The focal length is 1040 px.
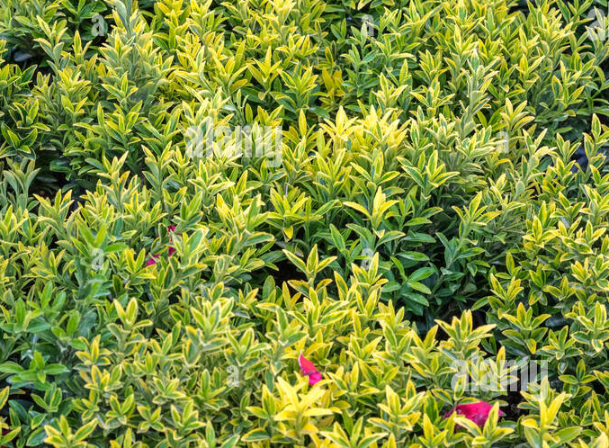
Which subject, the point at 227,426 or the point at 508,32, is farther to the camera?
the point at 508,32

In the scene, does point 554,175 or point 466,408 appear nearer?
point 466,408

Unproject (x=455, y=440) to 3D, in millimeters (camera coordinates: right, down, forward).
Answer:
(452, 650, 3182)

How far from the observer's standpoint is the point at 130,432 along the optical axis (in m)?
3.08

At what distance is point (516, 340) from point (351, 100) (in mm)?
1254

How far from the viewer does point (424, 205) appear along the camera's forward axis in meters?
3.77

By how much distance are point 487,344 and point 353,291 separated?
62 centimetres

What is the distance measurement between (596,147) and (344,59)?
3.57 ft

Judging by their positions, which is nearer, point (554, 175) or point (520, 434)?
point (520, 434)

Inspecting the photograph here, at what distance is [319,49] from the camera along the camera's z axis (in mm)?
4380

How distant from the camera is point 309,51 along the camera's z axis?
14.0 ft

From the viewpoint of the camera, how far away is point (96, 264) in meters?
3.35

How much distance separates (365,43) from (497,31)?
554 millimetres

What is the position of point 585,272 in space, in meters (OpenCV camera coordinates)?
(0.96, 0.16, 3.64)

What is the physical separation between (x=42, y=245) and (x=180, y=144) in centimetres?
71

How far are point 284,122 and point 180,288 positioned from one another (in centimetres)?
112

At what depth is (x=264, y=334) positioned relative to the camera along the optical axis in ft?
11.4

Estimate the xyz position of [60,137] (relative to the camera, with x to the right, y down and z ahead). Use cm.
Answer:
(-96, -34, 402)

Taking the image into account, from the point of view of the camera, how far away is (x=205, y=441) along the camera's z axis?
3084 millimetres

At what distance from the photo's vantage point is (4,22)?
4.16m

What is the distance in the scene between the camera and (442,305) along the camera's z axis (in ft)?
12.6
